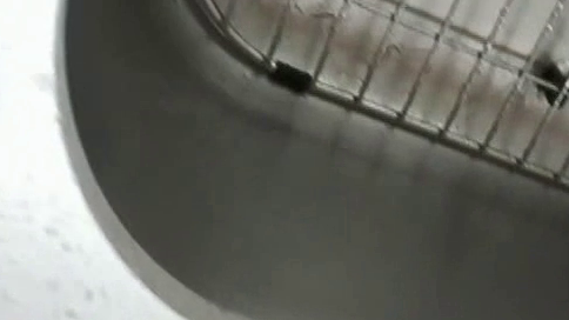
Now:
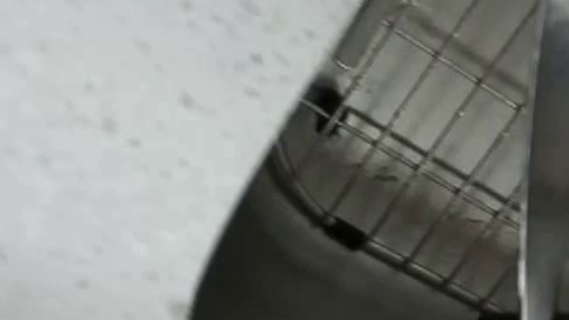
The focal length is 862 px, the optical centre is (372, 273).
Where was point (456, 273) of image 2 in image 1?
[409, 106]
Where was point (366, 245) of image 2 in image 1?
[312, 87]
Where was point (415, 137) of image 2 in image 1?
out of view
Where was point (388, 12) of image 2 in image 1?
out of view
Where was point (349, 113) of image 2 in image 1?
out of view
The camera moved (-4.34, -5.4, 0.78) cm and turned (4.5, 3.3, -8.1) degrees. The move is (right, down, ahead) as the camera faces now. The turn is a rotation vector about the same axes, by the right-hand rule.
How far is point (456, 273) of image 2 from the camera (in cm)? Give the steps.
Same point in image 1: (409, 106)
Lens distortion: small
With the camera's turn undone = (409, 106) rotated by (-4.5, -3.3, 8.1) degrees = (377, 179)
Parallax in y = 179 − 273 = -94 px
Pixels from centre = 179 − 273 = -94 px
Depth = (focal length × move down − pixels from centre × move ahead) / parallax = (862 × (-5.4) − (-94) × 0.78) / (-94) = (-4654.8 − (-73.32)) / (-94) = -4581.48 / (-94) = 48.7 cm
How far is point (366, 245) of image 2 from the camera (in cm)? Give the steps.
Same point in image 1: (312, 87)
Lens distortion: small
With the camera's turn undone = (312, 87) rotated by (-4.5, -3.3, 8.1) degrees = (285, 146)
Parallax in y = 146 − 245 = -99 px
Pixels from centre = 146 − 273 = -127 px
Depth = (focal length × move down − pixels from centre × move ahead) / parallax = (862 × (-5.4) − (-127) × 0.78) / (-99) = (-4654.8 − (-99.06)) / (-99) = -4555.74 / (-99) = 46.0 cm
